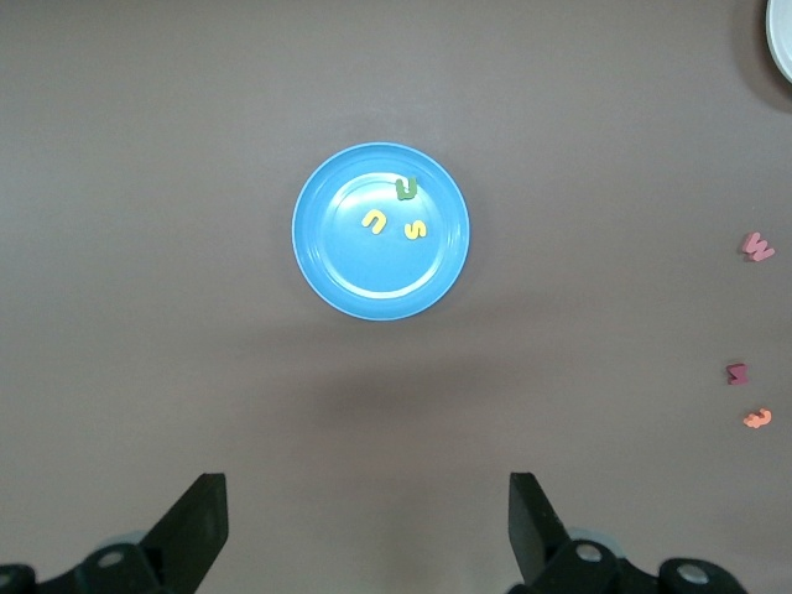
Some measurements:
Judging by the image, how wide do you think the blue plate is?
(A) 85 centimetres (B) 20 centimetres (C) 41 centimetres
(B) 20 centimetres
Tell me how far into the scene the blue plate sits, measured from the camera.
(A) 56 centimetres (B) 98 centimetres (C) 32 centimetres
(A) 56 centimetres
